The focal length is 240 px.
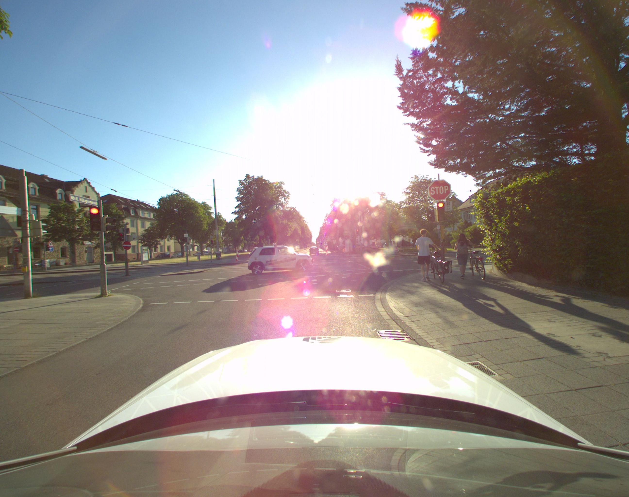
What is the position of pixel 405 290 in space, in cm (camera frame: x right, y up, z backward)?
(272, -134, -741)

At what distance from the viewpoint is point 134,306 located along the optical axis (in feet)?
21.4

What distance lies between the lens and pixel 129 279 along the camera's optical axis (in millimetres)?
13655

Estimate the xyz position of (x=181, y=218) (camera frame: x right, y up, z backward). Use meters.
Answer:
(-33.67, 6.85, -57.75)

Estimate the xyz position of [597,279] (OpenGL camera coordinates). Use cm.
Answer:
(591, -67, -500)

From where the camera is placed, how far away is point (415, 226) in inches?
1333

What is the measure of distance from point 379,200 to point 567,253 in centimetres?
2895

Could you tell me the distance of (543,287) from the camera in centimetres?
610

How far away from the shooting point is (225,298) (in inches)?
289

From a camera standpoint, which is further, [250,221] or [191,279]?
[250,221]

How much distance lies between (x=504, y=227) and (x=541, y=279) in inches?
66.0

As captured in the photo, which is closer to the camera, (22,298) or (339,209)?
(22,298)

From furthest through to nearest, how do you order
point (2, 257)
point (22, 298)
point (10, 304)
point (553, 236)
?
point (2, 257) > point (22, 298) > point (10, 304) > point (553, 236)

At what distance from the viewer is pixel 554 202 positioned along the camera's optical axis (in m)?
5.49

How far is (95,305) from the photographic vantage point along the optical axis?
22.4 feet

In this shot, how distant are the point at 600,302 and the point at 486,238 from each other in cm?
461

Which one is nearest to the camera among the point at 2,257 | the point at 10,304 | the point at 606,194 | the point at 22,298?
the point at 606,194

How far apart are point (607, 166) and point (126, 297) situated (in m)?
13.0

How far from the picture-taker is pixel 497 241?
7.70 m

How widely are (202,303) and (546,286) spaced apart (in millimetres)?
9336

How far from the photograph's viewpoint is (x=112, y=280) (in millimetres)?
13530

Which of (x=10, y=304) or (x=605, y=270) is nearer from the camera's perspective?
(x=605, y=270)

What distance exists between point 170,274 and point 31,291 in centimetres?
558
